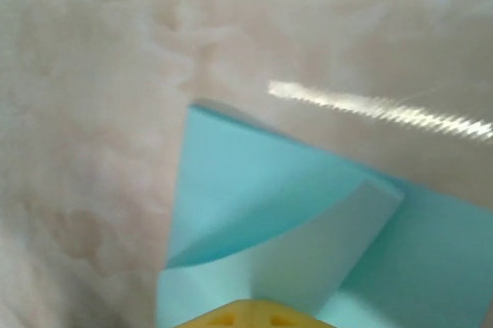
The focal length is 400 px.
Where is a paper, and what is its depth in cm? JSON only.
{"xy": [278, 217], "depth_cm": 11.0}
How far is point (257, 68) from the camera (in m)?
0.109
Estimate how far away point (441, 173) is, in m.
0.085
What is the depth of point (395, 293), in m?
0.095
